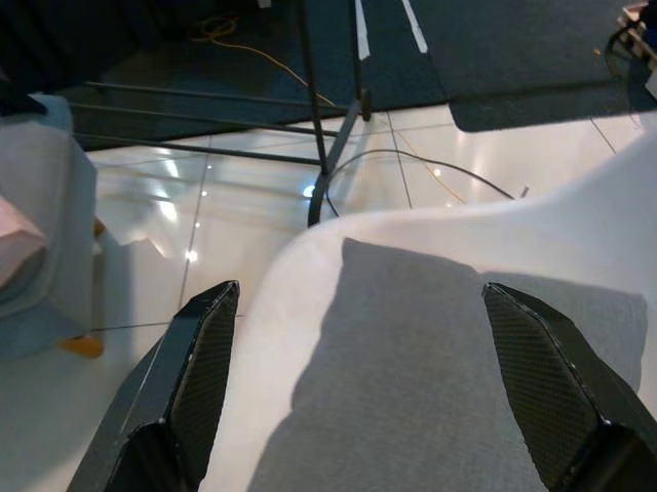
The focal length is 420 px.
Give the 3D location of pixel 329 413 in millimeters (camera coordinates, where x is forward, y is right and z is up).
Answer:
(354, 0, -147)

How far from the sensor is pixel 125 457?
0.062m

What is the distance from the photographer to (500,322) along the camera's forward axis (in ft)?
0.351

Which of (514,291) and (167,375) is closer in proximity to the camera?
(167,375)

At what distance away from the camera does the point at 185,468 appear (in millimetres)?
72

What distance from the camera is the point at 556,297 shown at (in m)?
0.407

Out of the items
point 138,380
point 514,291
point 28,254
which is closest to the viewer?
point 138,380

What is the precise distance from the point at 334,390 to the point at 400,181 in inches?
33.47

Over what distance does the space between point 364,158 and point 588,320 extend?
904mm

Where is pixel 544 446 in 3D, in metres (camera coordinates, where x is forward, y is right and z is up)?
(0.082, 0.043, -0.041)

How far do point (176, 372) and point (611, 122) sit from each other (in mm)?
1444

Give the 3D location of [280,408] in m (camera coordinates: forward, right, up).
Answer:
(0.381, -0.044, -0.154)

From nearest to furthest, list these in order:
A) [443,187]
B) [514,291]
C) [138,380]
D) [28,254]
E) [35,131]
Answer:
[138,380] < [514,291] < [28,254] < [35,131] < [443,187]

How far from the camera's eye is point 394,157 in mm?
1208

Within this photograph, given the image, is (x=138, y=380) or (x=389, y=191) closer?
(x=138, y=380)

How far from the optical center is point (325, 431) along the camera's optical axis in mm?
343

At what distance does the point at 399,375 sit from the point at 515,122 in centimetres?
110.3

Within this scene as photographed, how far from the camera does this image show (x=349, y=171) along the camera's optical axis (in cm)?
119.4

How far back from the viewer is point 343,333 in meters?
0.407

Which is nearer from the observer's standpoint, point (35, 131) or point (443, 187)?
point (35, 131)

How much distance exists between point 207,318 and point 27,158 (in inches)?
36.55

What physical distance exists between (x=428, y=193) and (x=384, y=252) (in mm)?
682

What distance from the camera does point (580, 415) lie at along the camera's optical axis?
0.071 m
